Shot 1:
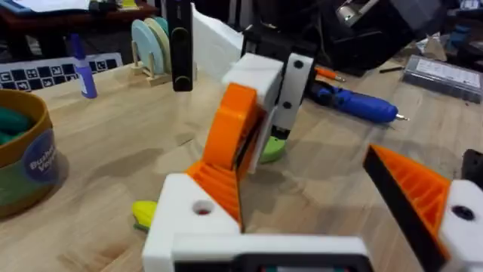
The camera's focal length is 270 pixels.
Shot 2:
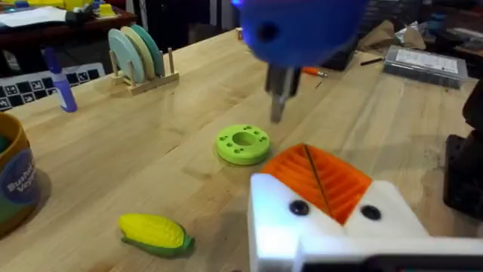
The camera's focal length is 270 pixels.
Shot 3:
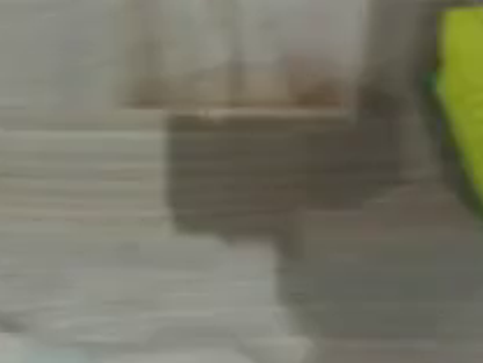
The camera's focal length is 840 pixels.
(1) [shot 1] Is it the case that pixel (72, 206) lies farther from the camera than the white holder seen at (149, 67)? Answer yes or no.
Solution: No.
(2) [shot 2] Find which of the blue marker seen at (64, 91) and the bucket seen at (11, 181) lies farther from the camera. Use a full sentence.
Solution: For the blue marker seen at (64, 91) versus the bucket seen at (11, 181), the deeper object is the blue marker.
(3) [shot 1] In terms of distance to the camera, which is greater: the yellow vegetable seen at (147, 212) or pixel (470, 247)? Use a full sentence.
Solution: Seen from the camera, of the yellow vegetable seen at (147, 212) and pixel (470, 247) the further one is the yellow vegetable seen at (147, 212).
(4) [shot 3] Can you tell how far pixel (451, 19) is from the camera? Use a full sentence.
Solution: Seen from the camera, pixel (451, 19) lies at a depth of 304 mm.
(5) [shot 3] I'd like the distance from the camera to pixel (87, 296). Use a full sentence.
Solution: The range from the camera to pixel (87, 296) is 337 mm.
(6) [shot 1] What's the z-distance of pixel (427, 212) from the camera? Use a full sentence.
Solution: From the look of it, pixel (427, 212) is 117 mm from the camera.
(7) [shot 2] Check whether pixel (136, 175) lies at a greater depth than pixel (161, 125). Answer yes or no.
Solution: No.
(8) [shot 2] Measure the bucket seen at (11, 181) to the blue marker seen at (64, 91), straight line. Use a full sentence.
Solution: In the real scene, the bucket seen at (11, 181) and the blue marker seen at (64, 91) are separated by 263 mm, point to point.
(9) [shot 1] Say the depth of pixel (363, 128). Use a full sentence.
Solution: The camera is separated from pixel (363, 128) by 543 mm.
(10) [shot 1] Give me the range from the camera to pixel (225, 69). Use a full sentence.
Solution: The image puts pixel (225, 69) at a depth of 283 mm.
